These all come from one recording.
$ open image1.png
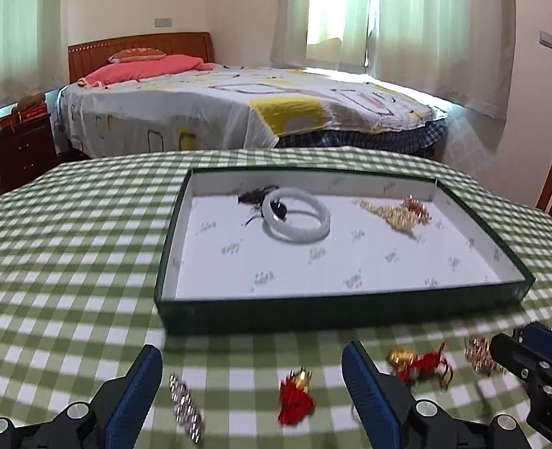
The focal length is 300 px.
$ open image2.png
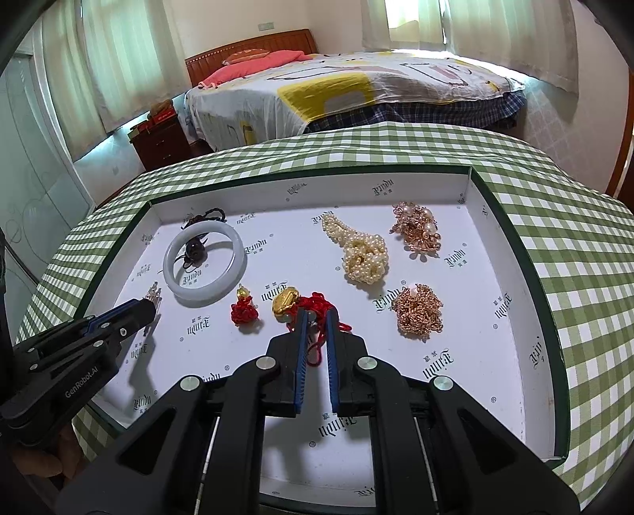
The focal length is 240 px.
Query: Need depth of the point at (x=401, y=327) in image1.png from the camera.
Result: ~20.2 cm
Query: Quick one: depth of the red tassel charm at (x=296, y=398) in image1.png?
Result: ~14.1 cm
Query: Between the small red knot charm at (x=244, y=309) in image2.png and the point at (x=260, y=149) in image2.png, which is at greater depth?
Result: The point at (x=260, y=149) in image2.png
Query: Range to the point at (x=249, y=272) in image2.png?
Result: ~17.3 cm
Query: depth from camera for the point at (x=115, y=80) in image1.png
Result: ~163.5 cm
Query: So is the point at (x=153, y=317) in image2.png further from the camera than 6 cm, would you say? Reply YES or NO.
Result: YES
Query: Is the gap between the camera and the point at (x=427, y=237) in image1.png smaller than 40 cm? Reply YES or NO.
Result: YES
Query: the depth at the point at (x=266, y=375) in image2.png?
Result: ~7.2 cm
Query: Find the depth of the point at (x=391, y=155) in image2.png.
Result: ~24.2 cm
